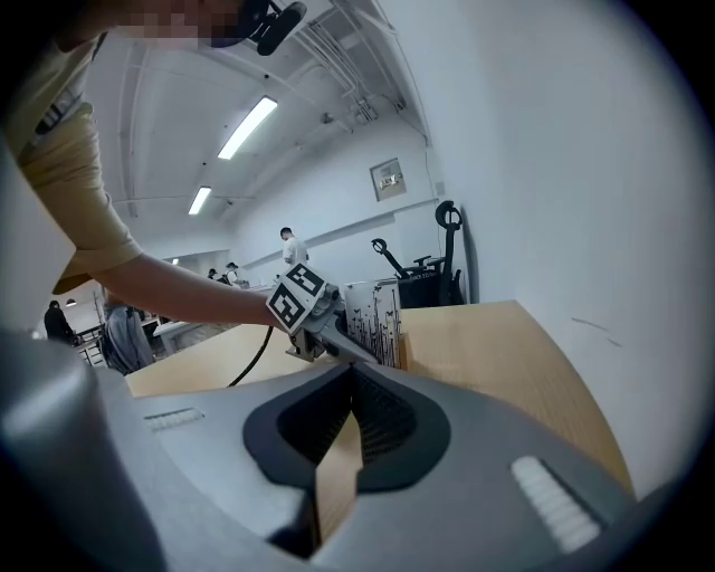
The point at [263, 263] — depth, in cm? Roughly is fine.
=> Roughly 403 centimeters.
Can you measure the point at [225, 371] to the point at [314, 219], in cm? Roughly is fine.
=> Roughly 293 centimeters.
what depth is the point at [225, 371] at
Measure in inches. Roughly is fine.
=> Roughly 12 inches.
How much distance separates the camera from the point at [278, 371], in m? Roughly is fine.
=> Roughly 0.29 meters.
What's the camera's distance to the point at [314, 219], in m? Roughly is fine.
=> Roughly 2.90 meters.
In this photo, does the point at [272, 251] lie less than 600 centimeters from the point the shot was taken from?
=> Yes.
